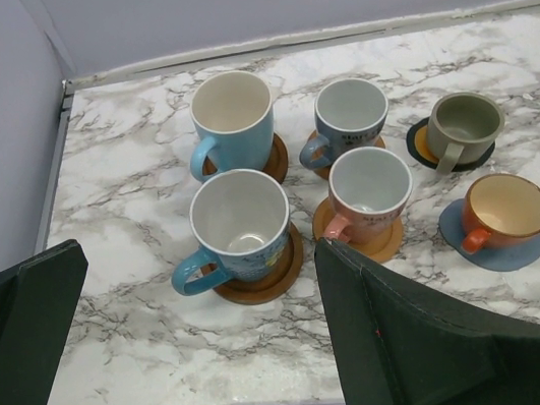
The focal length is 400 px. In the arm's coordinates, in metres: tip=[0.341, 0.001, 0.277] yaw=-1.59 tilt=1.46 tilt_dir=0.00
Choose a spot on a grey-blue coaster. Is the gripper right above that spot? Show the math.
Grey-blue coaster: at (510, 258)
Spot straight below the gripper: (257, 372)
Error right in the image ≈ 0.248 m
Error up in the image ≈ 0.088 m
Image right, in the arm's axes = (cos(yaw), sin(yaw)) = (cos(-1.59), sin(-1.59)) = (-0.019, -1.000)
Image up, in the arm's axes = (-sin(yaw), cos(yaw)) = (1.000, -0.019)
Move = error right · image right + error up · image up = 0.248 · (-0.019, -1.000) + 0.088 · (1.000, -0.019) = (0.083, -0.250) m
New position = tip + move = (0.341, 0.001) + (0.083, -0.250) = (0.424, -0.249) m
Distance to move = √(0.083² + (-0.250)²) = 0.263 m
Lined up (within 0.02 m)? 0.263 ≥ 0.02, so no
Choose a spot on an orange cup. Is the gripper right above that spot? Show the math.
Orange cup: at (500, 218)
Spot straight below the gripper: (257, 372)
Error right in the image ≈ 0.232 m
Error up in the image ≈ 0.110 m
Image right, in the arm's axes = (cos(yaw), sin(yaw)) = (cos(-1.59), sin(-1.59)) = (-0.019, -1.000)
Image up, in the arm's axes = (-sin(yaw), cos(yaw)) = (1.000, -0.019)
Move = error right · image right + error up · image up = 0.232 · (-0.019, -1.000) + 0.110 · (1.000, -0.019) = (0.106, -0.234) m
New position = tip + move = (0.341, 0.001) + (0.106, -0.234) = (0.447, -0.233) m
Distance to move = √(0.106² + (-0.234)²) = 0.257 m
Lined up (within 0.02 m)? 0.257 ≥ 0.02, so no
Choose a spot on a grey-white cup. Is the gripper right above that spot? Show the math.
Grey-white cup: at (466, 120)
Spot straight below the gripper: (257, 372)
Error right in the image ≈ 0.250 m
Error up in the image ≈ 0.240 m
Image right, in the arm's axes = (cos(yaw), sin(yaw)) = (cos(-1.59), sin(-1.59)) = (-0.019, -1.000)
Image up, in the arm's axes = (-sin(yaw), cos(yaw)) = (1.000, -0.019)
Move = error right · image right + error up · image up = 0.250 · (-0.019, -1.000) + 0.240 · (1.000, -0.019) = (0.235, -0.255) m
New position = tip + move = (0.341, 0.001) + (0.235, -0.255) = (0.576, -0.254) m
Distance to move = √(0.235² + (-0.255)²) = 0.347 m
Lined up (within 0.02 m)? 0.347 ≥ 0.02, so no
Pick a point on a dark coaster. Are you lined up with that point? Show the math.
Dark coaster: at (416, 135)
Spot straight below the gripper: (257, 372)
Error right in the image ≈ 0.205 m
Error up in the image ≈ 0.247 m
Image right, in the arm's axes = (cos(yaw), sin(yaw)) = (cos(-1.59), sin(-1.59)) = (-0.019, -1.000)
Image up, in the arm's axes = (-sin(yaw), cos(yaw)) = (1.000, -0.019)
Move = error right · image right + error up · image up = 0.205 · (-0.019, -1.000) + 0.247 · (1.000, -0.019) = (0.243, -0.210) m
New position = tip + move = (0.341, 0.001) + (0.243, -0.210) = (0.584, -0.209) m
Distance to move = √(0.243² + (-0.210)²) = 0.321 m
Lined up (within 0.02 m)? 0.321 ≥ 0.02, so no
